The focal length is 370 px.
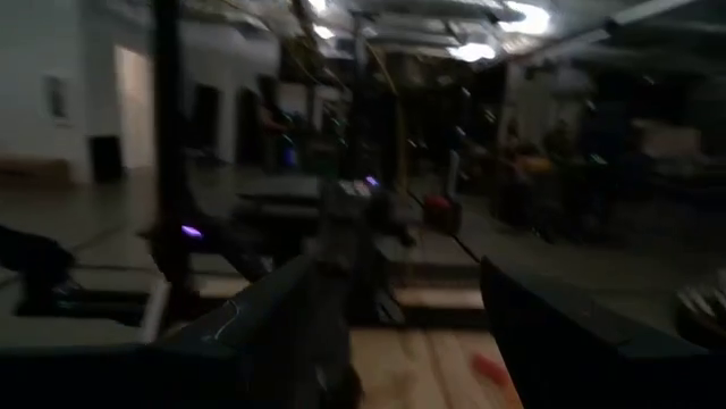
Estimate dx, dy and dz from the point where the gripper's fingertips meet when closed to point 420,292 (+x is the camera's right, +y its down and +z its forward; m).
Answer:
(0.119, 0.188, 0.768)

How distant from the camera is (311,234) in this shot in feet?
3.26

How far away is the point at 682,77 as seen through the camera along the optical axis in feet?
13.25

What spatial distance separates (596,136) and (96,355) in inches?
203.67

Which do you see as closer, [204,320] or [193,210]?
[204,320]

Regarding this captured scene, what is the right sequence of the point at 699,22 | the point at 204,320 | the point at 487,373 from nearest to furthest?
the point at 204,320 → the point at 487,373 → the point at 699,22

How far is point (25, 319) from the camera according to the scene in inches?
26.17

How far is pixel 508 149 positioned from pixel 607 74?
1.36 metres

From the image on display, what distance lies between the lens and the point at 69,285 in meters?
0.71

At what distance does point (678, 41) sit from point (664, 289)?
2846mm

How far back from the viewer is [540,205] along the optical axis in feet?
14.54

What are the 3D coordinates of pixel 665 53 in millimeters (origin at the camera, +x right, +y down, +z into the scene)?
(3356, -1701, 4079)

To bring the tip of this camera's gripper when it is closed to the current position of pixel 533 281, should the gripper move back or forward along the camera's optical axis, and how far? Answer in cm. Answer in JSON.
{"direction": "back", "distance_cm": 2.4}

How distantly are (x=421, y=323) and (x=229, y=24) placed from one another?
15.311 ft

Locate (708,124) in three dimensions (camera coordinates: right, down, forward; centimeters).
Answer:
(375.9, -89.3, 399.8)

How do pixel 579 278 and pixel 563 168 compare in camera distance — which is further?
pixel 563 168

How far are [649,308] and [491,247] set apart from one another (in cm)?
138.4

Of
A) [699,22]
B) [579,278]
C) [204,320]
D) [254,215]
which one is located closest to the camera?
[204,320]

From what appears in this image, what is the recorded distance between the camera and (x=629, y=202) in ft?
13.98

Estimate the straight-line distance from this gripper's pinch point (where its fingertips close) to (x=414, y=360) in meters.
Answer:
0.59

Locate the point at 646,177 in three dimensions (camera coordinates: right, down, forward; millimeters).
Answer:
(3223, -322, 4189)

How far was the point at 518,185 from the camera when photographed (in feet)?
14.87

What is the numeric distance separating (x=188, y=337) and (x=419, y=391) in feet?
1.92

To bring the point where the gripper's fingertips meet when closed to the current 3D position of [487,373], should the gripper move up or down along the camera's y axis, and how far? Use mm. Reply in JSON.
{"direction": "down", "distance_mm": 265}

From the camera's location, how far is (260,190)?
1074 millimetres

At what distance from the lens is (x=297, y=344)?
0.09m

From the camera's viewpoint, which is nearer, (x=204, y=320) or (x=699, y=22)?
(x=204, y=320)
